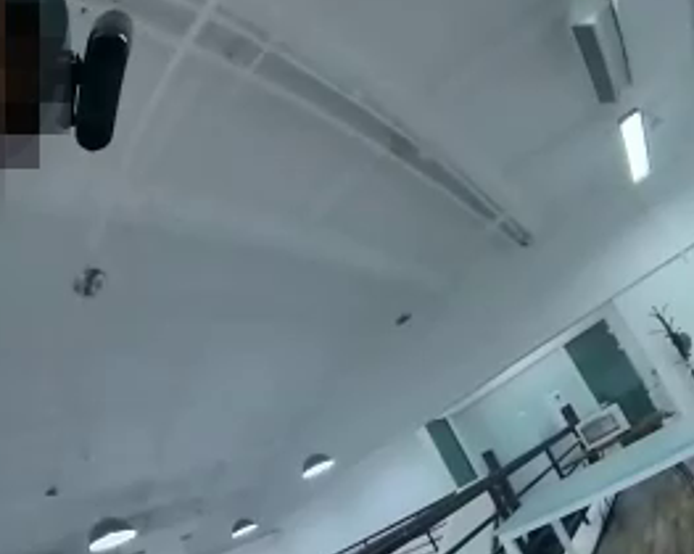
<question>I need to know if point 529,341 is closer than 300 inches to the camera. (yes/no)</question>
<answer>Yes</answer>
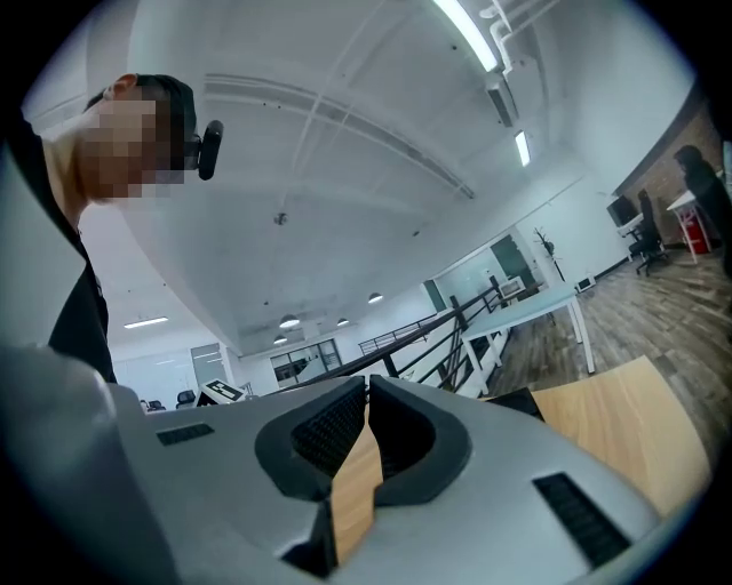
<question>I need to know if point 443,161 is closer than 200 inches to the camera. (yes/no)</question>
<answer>Yes</answer>
